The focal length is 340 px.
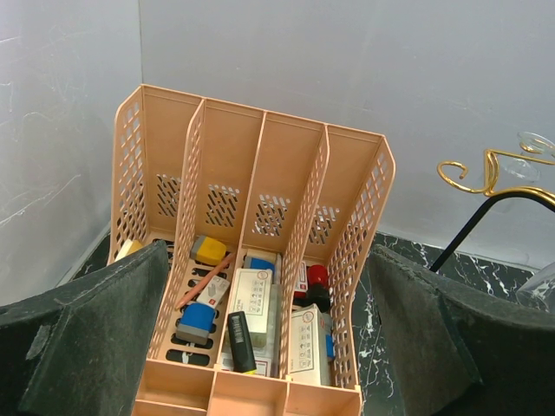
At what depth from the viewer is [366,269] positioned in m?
0.636

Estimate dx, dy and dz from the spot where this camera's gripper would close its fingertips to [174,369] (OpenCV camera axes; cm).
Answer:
(-10.2, 15.3, 21.6)

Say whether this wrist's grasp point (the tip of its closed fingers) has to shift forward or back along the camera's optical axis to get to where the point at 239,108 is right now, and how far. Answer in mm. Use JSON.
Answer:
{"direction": "forward", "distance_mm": 284}

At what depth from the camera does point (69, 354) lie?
7.8 centimetres

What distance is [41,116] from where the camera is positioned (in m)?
0.413

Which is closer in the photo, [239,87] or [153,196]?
[153,196]

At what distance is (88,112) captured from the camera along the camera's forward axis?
50.1 centimetres

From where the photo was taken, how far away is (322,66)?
0.580 meters

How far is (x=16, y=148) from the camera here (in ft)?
1.281

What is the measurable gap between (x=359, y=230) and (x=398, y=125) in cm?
26.3

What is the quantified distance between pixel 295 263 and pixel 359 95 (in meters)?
0.331

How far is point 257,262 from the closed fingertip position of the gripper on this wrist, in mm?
422

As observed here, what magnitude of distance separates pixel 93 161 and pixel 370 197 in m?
0.434

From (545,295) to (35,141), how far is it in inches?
36.06

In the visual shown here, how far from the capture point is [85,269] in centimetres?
53.9

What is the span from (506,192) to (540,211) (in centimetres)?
36.3

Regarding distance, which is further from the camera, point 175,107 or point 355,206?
point 355,206

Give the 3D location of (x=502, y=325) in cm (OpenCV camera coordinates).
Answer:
(4.4, 2.2, 6.4)

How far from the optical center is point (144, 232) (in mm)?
555

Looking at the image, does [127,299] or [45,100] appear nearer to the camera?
[127,299]

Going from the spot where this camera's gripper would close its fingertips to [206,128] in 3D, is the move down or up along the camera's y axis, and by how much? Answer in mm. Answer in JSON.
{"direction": "up", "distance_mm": 128}

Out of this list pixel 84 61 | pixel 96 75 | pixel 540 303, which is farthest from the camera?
pixel 540 303

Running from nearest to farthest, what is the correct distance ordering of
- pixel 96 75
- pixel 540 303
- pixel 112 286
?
pixel 112 286 < pixel 96 75 < pixel 540 303

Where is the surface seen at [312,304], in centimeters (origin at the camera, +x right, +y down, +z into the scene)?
(5.9, 13.3, 48.1)

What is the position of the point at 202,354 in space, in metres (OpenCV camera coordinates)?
(-0.092, 0.195, 0.457)

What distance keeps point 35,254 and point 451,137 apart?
701 mm

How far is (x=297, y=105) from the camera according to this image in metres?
0.626
